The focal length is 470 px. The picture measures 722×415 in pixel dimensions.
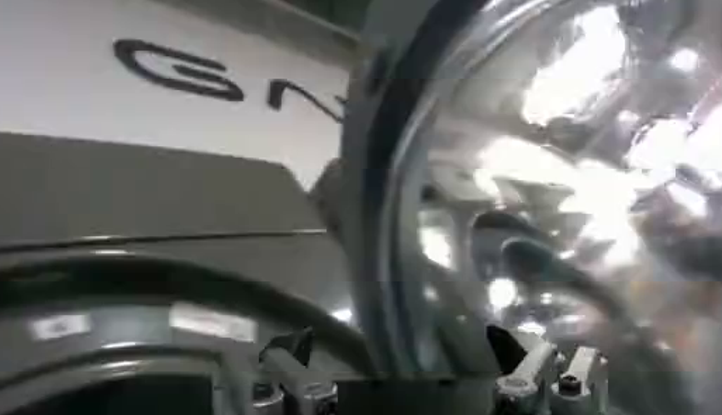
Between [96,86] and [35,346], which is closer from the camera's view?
[35,346]

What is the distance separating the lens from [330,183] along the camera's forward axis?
0.732 meters

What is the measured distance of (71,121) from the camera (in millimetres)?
1752

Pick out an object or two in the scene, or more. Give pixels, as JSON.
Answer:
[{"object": "door", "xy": [594, 177]}]

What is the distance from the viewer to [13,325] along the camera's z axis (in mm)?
348

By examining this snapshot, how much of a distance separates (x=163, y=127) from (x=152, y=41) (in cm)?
72.3

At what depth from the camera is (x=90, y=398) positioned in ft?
1.137

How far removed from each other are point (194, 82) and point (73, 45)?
51.6cm

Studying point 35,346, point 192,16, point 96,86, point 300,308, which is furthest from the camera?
point 192,16

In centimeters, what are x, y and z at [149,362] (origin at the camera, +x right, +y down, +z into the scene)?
(-17.2, 12.7, 38.1)

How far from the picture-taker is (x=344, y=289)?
52.5 cm

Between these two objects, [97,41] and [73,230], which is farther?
[97,41]

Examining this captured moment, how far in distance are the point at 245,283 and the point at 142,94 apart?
6.364 feet

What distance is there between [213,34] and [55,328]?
2889mm

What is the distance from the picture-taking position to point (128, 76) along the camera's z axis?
2148mm

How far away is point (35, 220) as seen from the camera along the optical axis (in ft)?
1.255

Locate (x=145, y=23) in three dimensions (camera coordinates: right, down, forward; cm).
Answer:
(-114.1, -97.7, 257.2)

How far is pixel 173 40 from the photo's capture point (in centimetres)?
260.3
